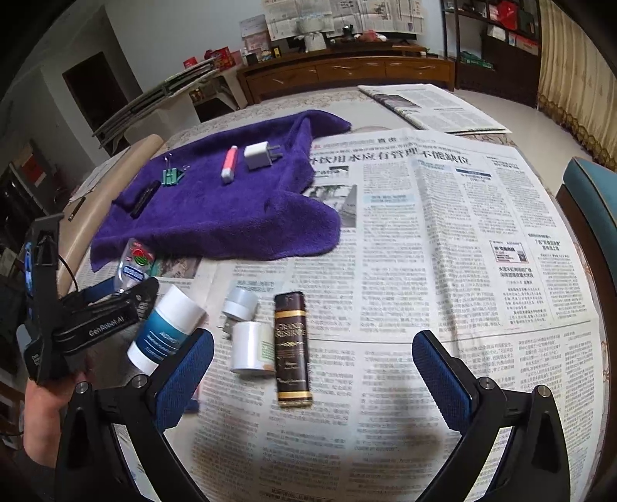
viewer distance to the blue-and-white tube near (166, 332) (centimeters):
14.7
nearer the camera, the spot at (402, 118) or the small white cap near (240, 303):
small white cap near (240, 303)
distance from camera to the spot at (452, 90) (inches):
52.8
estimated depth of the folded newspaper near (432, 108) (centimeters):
31.0
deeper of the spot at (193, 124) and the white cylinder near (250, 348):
spot at (193, 124)
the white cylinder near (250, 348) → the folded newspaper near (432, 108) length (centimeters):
44.0
